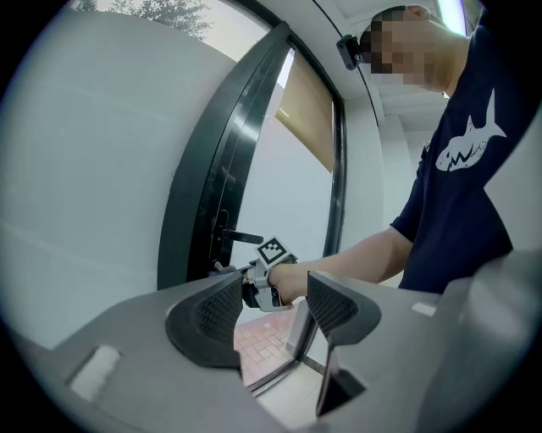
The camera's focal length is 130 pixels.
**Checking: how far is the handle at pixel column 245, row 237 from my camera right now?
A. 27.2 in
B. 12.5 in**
B.

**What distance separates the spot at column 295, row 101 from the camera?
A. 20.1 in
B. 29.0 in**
A.

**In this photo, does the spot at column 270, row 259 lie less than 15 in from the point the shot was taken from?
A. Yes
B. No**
A.

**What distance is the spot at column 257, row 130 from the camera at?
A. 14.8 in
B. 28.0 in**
A.

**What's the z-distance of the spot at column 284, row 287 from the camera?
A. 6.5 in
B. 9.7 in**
B.

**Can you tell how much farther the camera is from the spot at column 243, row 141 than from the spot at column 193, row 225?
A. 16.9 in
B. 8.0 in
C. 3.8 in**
C.

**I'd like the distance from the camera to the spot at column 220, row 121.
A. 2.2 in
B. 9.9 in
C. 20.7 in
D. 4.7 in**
B.

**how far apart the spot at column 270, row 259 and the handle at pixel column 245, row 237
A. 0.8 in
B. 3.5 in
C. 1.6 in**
B.

